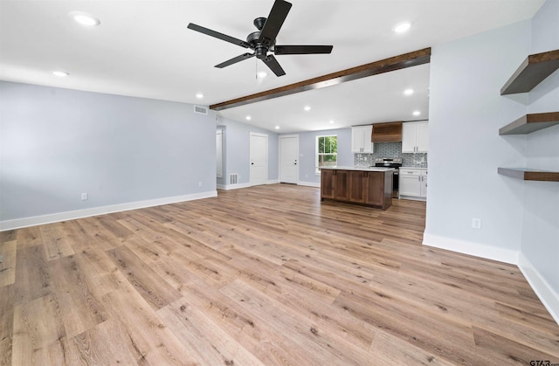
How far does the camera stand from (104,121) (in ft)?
14.1

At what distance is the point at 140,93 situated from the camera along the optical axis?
4.39 m

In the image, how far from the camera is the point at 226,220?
388 cm

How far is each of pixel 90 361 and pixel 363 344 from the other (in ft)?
5.08

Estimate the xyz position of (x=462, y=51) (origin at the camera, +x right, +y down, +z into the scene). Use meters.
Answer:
(2.07, -1.48, 2.46)

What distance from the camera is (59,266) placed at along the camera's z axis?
2.24m

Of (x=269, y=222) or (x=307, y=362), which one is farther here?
(x=269, y=222)

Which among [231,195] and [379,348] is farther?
[231,195]

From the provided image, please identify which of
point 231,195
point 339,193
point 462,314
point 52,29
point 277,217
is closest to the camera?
point 462,314

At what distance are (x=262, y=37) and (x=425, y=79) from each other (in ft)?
10.6

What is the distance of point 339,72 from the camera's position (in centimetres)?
345

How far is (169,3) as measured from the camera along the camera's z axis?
188 cm

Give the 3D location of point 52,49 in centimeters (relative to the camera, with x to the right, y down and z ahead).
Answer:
(-269, -159, 258)

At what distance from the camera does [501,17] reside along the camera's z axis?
211 cm

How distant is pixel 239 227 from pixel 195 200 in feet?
8.67

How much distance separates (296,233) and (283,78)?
262 cm

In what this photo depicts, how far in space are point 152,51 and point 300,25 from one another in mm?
1874

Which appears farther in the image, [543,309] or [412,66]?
[412,66]

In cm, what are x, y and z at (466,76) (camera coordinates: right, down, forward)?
(211, -120, 245)

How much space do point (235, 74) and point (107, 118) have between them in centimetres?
286

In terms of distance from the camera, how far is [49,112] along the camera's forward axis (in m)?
3.76

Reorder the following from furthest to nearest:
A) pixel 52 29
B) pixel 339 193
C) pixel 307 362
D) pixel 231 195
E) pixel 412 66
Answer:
pixel 231 195 → pixel 339 193 → pixel 412 66 → pixel 52 29 → pixel 307 362

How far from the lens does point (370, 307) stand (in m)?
1.64
